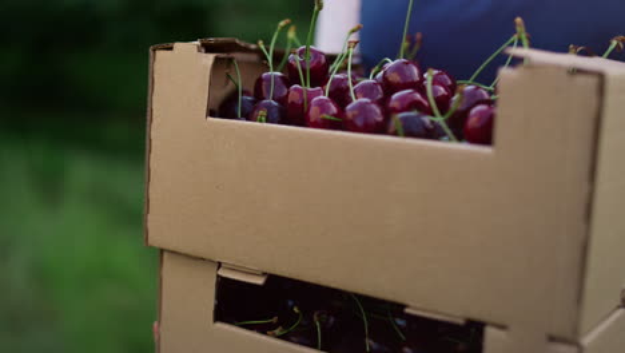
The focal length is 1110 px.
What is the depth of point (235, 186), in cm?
64.4
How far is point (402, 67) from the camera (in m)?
0.699
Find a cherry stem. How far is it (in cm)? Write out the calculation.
Pixel: (436, 107)
Edge pixels: (428, 70), (453, 141)
Size in pixels = sqrt((453 - 428)^2 + (141 - 70)^2) = 75 px
True size: about 4.2 cm
Distance = focal length * true size / size in pixels = 1110 * 4.2 / 75 = 62.2 cm
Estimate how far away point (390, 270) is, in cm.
60.1
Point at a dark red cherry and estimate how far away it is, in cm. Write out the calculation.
Pixel: (466, 106)
Edge pixels: (452, 129), (480, 87)
Size in pixels = sqrt((480 - 452)^2 + (129 - 87)^2) = 50 px
True size: about 2.9 cm
Distance = focal length * true size / size in pixels = 1110 * 2.9 / 50 = 64.4 cm
